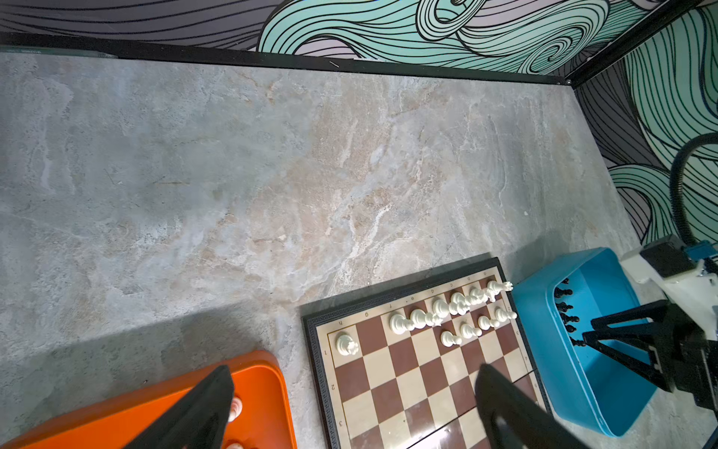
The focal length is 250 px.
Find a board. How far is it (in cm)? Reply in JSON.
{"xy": [397, 399], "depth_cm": 26.6}
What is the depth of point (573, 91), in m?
0.594
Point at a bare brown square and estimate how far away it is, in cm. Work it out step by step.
Pixel: (352, 381)
Edges: (337, 384), (366, 376)
Size in the image = sqrt((366 - 337)^2 + (384 - 376)^2) = 30 px
Real size: about 3.0 cm
Distance = focal length * real size / size in the image = 250 * 3.0 / 30 = 25.0 cm
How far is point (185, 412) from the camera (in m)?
0.070
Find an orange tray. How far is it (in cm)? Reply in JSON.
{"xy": [103, 431], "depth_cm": 19.6}
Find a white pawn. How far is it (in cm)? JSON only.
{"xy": [450, 339], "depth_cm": 29.2}
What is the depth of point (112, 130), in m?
0.251
